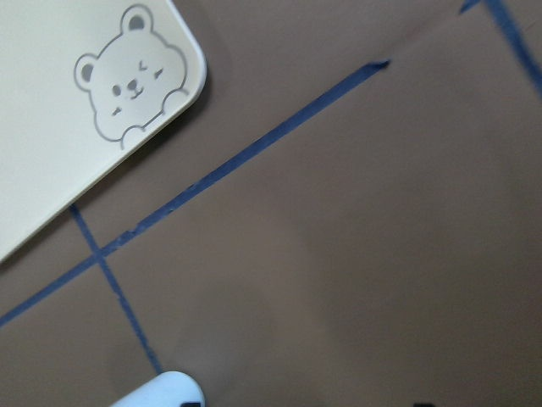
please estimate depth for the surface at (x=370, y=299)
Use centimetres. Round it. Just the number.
31
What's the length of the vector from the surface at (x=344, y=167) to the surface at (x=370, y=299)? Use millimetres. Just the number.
108
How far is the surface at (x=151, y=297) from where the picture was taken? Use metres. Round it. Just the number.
0.38
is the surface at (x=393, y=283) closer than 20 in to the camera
yes
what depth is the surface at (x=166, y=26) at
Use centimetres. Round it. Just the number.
34
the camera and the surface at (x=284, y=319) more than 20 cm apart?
yes
